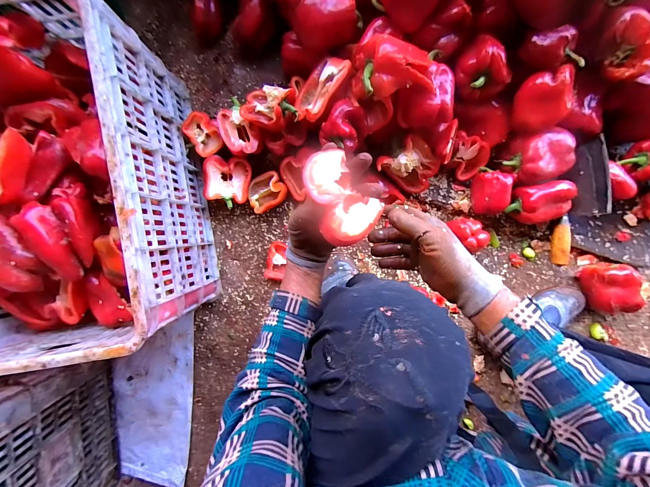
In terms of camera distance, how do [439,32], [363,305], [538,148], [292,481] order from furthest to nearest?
1. [538,148]
2. [439,32]
3. [292,481]
4. [363,305]

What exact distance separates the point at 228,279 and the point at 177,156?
10.95 inches

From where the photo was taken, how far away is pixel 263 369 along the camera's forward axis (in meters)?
0.37

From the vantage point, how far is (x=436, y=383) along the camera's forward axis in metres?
0.18

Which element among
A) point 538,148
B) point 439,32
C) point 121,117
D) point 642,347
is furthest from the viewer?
point 642,347

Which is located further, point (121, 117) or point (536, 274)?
point (536, 274)

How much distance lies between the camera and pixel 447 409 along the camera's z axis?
0.607 ft

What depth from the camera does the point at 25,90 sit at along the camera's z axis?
0.43 metres

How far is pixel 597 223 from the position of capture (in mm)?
630

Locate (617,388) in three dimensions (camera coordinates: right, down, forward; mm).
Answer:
(268, 133, 268)

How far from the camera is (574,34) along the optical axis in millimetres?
475

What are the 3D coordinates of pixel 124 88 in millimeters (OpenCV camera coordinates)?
(-296, -228, 432)

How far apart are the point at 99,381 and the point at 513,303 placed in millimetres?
796

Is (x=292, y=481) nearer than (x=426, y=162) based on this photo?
Yes

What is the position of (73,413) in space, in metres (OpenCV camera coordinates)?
(-0.489, 0.330, 0.569)

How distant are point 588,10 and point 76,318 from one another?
3.163 feet

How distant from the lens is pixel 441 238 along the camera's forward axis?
0.33 m

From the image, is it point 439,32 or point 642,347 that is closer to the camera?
point 439,32

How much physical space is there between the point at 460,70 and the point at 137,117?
1.786ft

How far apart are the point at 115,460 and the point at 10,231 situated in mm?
578

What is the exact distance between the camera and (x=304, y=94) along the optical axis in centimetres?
56.0

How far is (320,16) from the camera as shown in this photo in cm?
48.4

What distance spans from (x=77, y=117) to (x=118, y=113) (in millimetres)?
127
